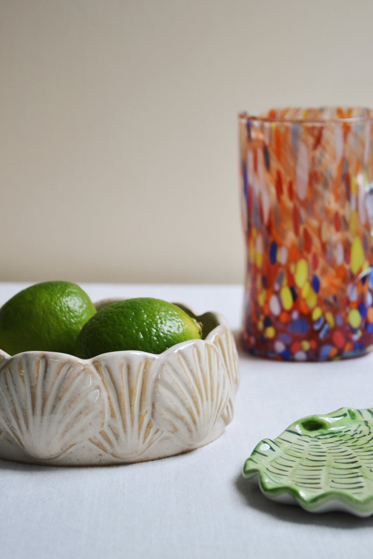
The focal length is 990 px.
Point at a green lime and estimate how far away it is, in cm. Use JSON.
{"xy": [136, 328], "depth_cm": 48.2}
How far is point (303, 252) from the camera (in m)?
0.61
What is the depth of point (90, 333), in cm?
48.5
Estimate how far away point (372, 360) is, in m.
0.63
